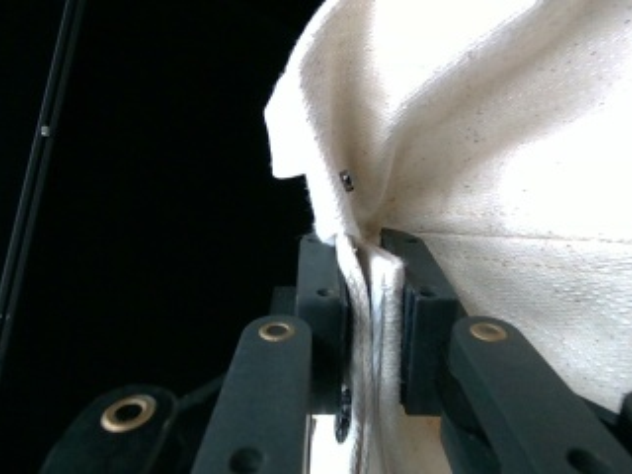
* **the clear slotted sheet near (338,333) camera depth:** Not in this picture.
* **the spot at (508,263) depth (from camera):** 0.171 m.
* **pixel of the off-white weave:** (538,245)
